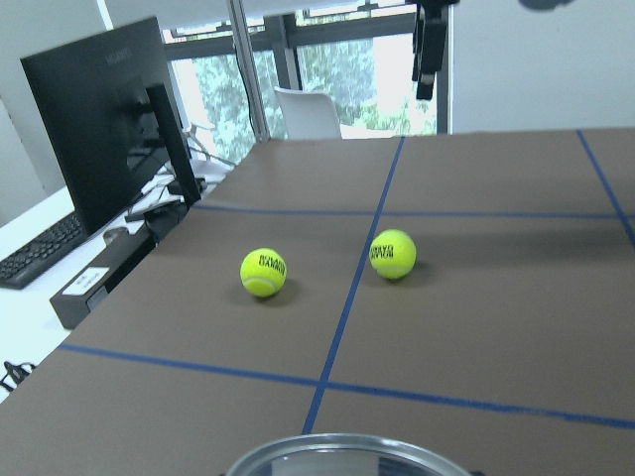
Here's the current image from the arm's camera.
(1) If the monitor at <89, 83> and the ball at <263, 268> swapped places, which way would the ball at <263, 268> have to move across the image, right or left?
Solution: left
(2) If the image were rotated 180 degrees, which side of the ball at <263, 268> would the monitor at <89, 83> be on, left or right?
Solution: right
